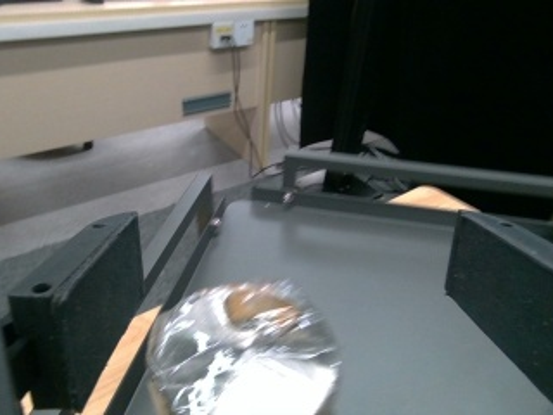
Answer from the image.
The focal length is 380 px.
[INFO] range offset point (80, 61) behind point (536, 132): 17.1 cm
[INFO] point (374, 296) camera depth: 27.3 cm
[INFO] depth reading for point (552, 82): 99.4 cm
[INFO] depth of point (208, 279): 27.1 cm
